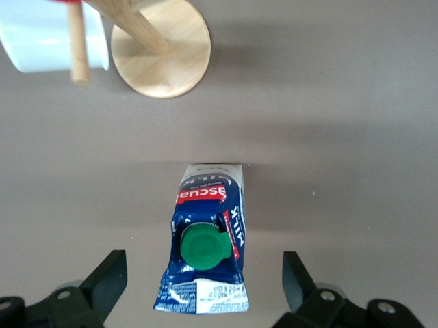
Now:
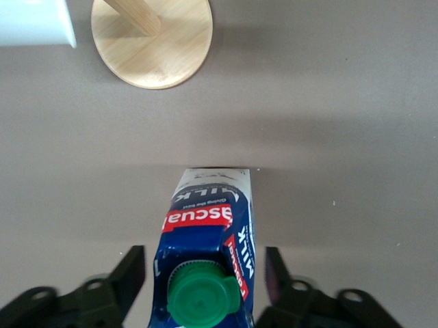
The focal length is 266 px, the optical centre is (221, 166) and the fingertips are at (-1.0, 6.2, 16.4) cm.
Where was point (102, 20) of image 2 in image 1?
[119, 42]
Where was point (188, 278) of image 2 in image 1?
[195, 232]
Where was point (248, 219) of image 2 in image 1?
[239, 201]
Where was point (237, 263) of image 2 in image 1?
[230, 233]
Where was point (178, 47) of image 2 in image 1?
[183, 64]
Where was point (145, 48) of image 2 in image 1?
[155, 65]
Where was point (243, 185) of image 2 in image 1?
[235, 175]
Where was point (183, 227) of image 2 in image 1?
[191, 200]
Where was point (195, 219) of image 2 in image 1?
[199, 195]
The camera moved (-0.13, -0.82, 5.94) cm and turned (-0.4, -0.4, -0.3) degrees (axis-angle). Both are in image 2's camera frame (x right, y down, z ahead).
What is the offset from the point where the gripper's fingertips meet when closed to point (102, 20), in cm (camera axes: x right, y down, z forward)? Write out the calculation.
In image 1: (119, 42)
Lens distortion: small
Without the rotation = (119, 42) rotated by (0.4, 0.4, 0.3) degrees = (121, 40)
Parallax in y = 40 − 20 = 20 px
Pixels from centre = 40 − 166 = -126 px
Depth = (focal length × move down − pixels from centre × move ahead) / parallax = (266 × (-0.82) − (-126) × 5.94) / 20 = (-218.12 − (-748.44)) / 20 = 530.32 / 20 = 26.5 cm
Right of the camera ≈ -12.0 cm
Down from the camera ≈ -14.8 cm
Offset = (right, down, depth) − fingertips = (-12.0, -14.8, 26.5) − (-1.0, 6.2, 16.4) = (-11.0, -21.0, 10.1) cm
Would closing now pinch that exact spot? no
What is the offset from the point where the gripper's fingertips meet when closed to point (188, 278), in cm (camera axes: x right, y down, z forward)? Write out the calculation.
In image 1: (195, 232)
Lens distortion: small
Without the rotation = (195, 232) rotated by (0.4, 0.4, 0.3) degrees = (197, 230)
Parallax in y = 230 − 278 = -48 px
Pixels from centre = 230 − 166 = 64 px
Depth = (focal length × move down − pixels from centre × move ahead) / parallax = (266 × (-0.82) − 64 × 5.94) / (-48) = (-218.12 − 380.16) / (-48) = -598.28 / (-48) = 12.5 cm
Right of the camera = (x − centre x) × depth / focal length = (188 − 221) × 12.5 / 266 = -1.6 cm
Down from the camera = (y − centre y) × depth / focal length = (278 − 166) × 12.5 / 266 = 5.3 cm
Offset = (right, down, depth) − fingertips = (-1.6, 5.3, 12.5) − (-1.0, 6.2, 16.4) = (-0.6, -0.9, -3.9) cm
Would closing now pinch that exact spot? maybe
